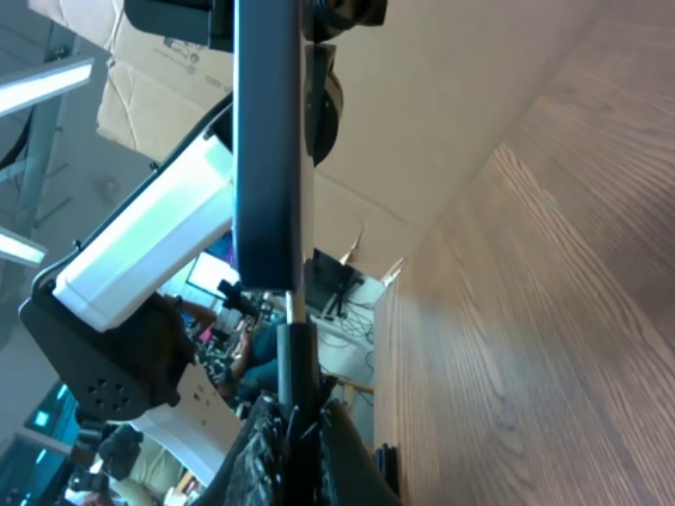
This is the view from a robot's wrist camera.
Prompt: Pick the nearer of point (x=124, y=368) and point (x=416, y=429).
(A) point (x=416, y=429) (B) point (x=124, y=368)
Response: (B)

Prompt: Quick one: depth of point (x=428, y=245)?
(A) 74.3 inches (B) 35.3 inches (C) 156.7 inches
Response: (B)

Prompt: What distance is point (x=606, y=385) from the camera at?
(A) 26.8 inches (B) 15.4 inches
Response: (B)

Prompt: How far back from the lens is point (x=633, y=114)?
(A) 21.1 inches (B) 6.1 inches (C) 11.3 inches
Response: (A)

